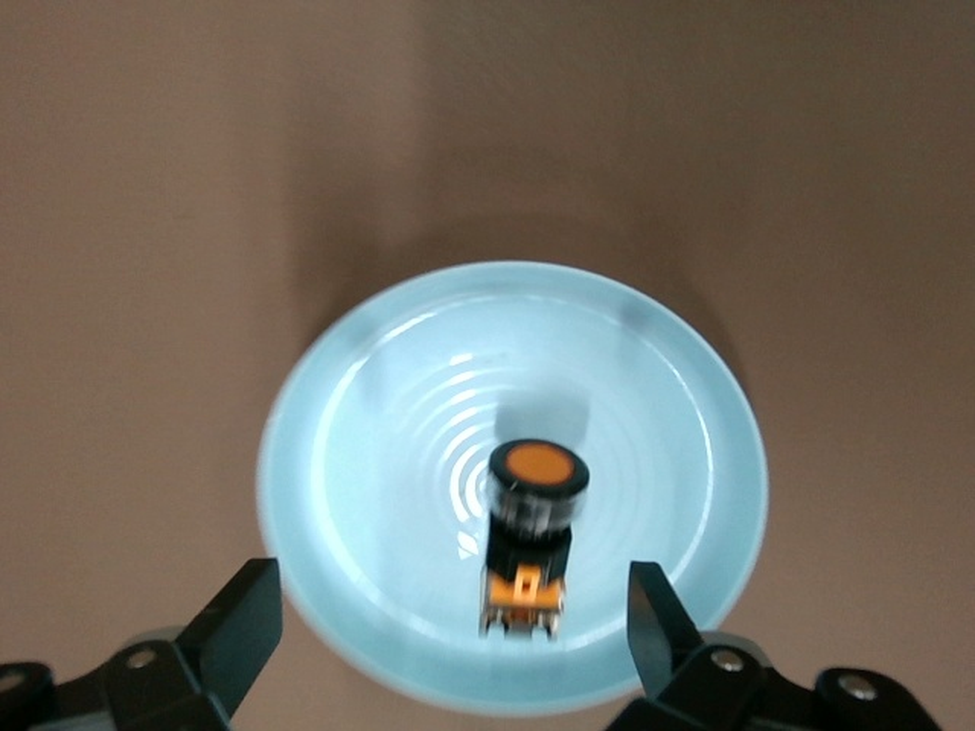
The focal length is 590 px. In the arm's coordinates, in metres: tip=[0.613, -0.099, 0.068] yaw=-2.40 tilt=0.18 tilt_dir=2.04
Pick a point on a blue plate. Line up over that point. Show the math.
Blue plate: at (468, 358)
Spot straight below the gripper: (473, 489)
Offset right in the image ≈ 0.001 m
Offset up in the image ≈ 0.052 m
Image right, in the arm's axes = (cos(yaw), sin(yaw)) = (cos(-2.40), sin(-2.40)) = (-0.737, -0.675)
Image up, in the arm's axes = (-sin(yaw), cos(yaw)) = (0.675, -0.737)
Move = offset right × image right + offset up × image up = 0.001 × (-0.737, -0.675) + 0.052 × (0.675, -0.737) = (0.034, -0.039) m
New position = tip + move = (0.613, -0.099) + (0.034, -0.039) = (0.647, -0.138) m
Distance to move = √(0.034² + (-0.039)²) = 0.052 m
Lined up before moving (within 0.02 m)? 0.052 ≥ 0.02, so no
